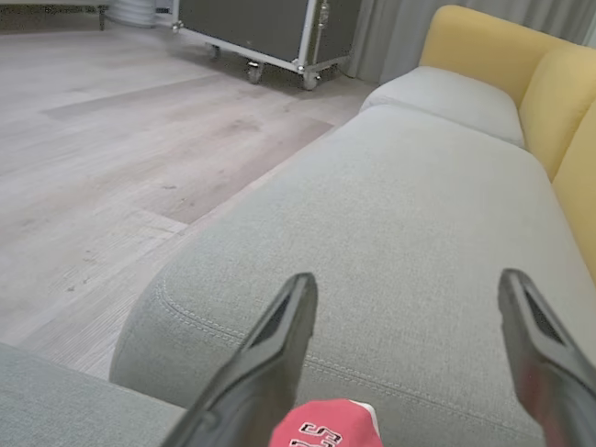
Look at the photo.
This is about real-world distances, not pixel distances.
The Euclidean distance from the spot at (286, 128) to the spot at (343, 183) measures 1.334 m.
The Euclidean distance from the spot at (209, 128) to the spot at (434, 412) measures 1.560 m.
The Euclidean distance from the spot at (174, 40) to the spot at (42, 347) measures 2.509 m.
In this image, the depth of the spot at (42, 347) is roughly 0.801 m.
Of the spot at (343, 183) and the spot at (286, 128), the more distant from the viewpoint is the spot at (286, 128).
